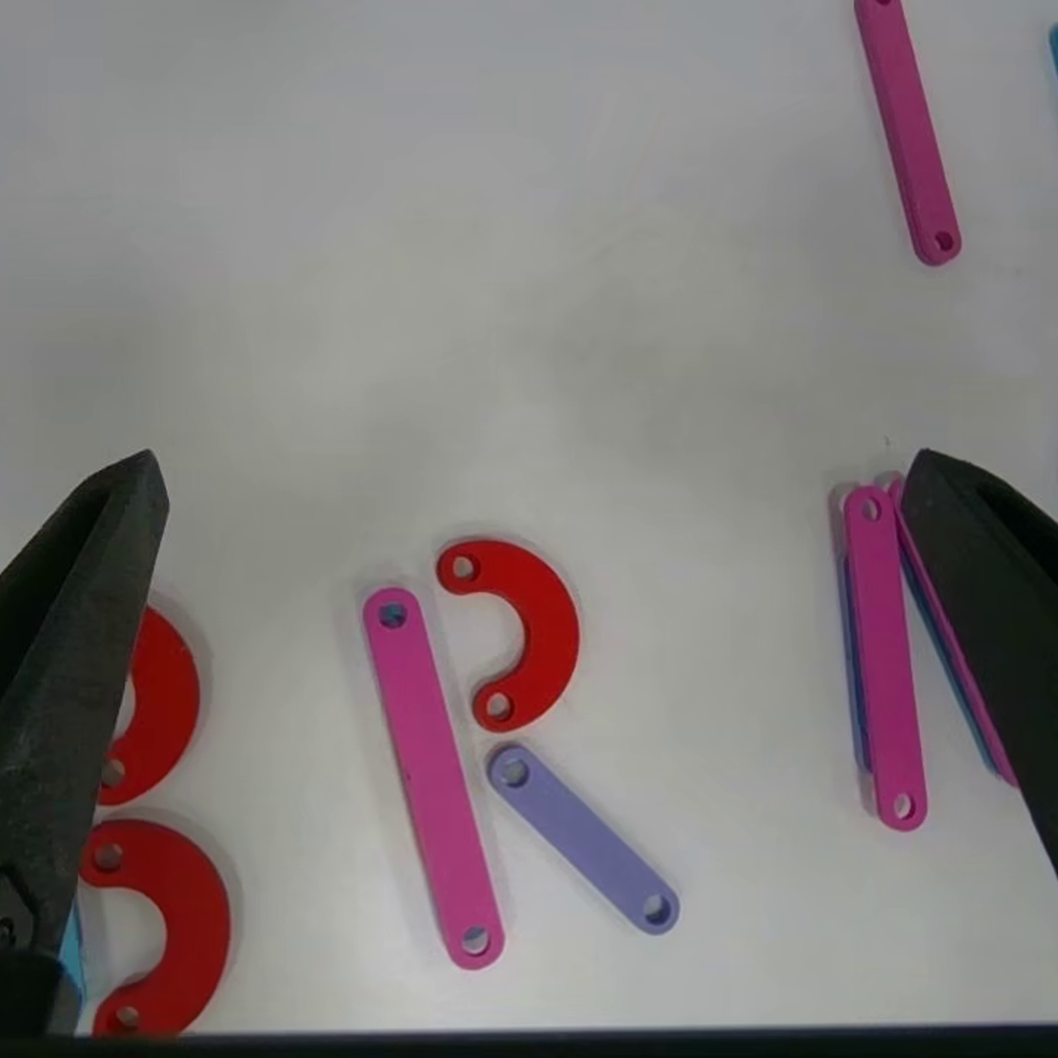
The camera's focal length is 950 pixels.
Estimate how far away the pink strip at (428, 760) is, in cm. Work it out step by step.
Real size ≈ 13.2 cm
Edges: (385, 588), (480, 967)
Size in the image = √((480 - 385)² + (967 - 588)²) = 391 px
Depth = focal length · real size / size in the image = 950 · 13.2 / 391 = 32.1 cm
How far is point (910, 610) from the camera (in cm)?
37.4
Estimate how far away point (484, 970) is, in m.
0.325
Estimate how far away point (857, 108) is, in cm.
40.6
